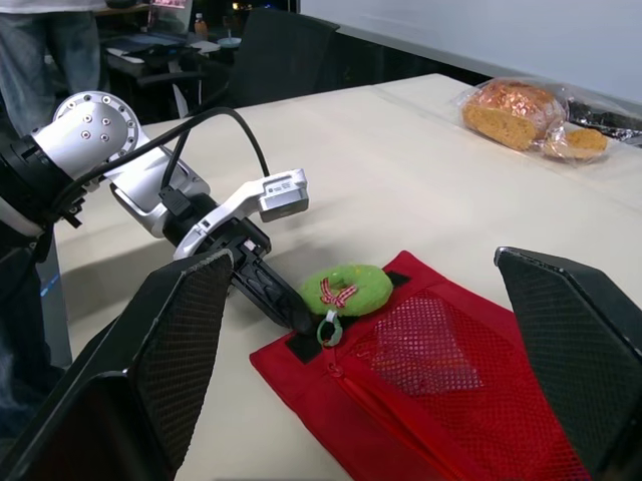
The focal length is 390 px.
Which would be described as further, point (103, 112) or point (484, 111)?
point (484, 111)

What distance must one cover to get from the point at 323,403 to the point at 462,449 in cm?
9.0

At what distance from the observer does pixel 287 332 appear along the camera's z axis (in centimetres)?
30.6

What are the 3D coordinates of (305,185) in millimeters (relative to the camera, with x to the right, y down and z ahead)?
(-12, -44, 311)

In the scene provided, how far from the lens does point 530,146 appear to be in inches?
21.89

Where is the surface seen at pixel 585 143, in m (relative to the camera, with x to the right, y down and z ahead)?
(0.363, -0.133, 0.529)

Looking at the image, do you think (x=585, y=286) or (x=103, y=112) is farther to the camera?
(x=103, y=112)

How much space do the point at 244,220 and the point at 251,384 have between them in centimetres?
12.2

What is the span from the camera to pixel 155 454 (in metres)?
0.063

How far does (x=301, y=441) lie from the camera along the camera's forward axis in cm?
24.2

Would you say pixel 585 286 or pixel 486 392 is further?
pixel 486 392

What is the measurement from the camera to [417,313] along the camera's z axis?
0.313 metres

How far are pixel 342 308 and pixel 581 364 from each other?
24.0 cm

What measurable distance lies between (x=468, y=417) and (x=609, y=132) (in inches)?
20.76

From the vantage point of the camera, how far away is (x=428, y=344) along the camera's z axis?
29.1cm

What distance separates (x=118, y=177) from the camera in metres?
0.298

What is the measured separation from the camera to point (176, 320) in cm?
6.8
